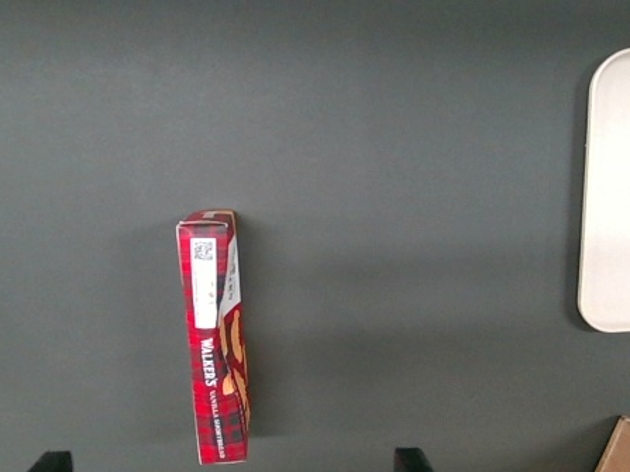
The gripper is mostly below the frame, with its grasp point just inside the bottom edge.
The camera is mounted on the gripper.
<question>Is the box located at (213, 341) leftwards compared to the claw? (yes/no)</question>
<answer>Yes.</answer>
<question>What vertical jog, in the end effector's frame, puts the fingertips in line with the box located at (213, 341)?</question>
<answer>4.5 cm down.</answer>
